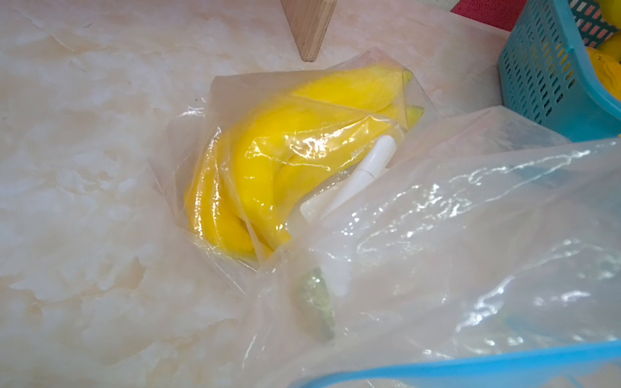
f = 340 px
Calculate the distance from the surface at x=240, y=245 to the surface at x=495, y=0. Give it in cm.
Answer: Somewhere around 54.6 cm.
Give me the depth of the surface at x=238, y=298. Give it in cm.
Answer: The camera is 21.3 cm from the surface at x=238, y=298.
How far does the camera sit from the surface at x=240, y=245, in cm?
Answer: 20.7 cm, roughly.
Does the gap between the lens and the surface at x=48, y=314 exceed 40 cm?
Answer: No.
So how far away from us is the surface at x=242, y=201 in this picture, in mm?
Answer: 189 mm or so.
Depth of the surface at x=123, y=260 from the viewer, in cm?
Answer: Somewhere near 20.2 cm.
